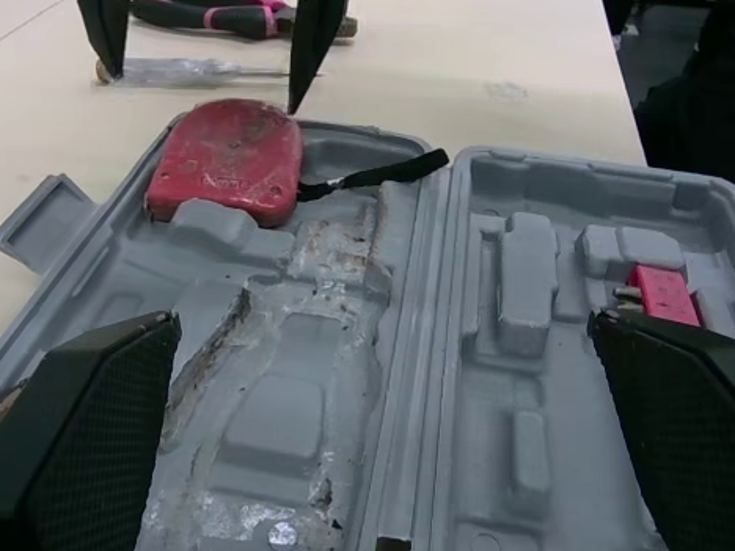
measured depth of the spot at pixel column 585, row 13 (inches): 18.8
nearest to cam (the spot at pixel column 335, row 228|the spot at pixel column 459, row 418): spot at pixel column 459, row 418
the spot at pixel column 484, row 94 z-depth (inches): 14.4
